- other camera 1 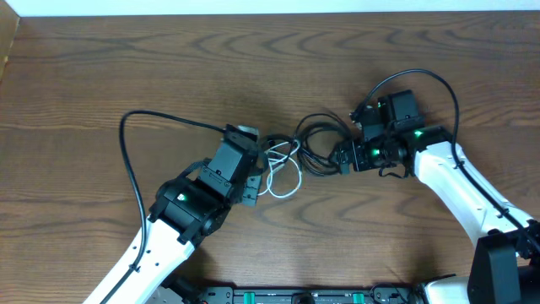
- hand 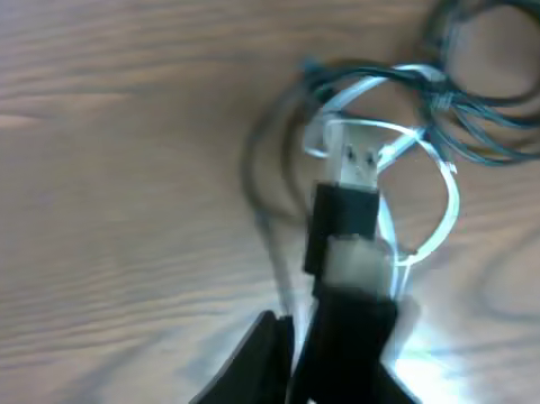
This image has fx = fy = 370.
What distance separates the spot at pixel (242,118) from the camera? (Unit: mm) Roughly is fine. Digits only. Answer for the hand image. 284
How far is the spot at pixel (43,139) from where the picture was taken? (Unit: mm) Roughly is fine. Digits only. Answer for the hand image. 299
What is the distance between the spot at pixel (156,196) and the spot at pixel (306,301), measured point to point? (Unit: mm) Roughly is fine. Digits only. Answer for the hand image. 137
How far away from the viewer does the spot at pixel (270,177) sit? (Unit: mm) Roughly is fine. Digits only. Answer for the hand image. 277
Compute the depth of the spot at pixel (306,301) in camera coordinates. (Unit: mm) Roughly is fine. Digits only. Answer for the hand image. 266
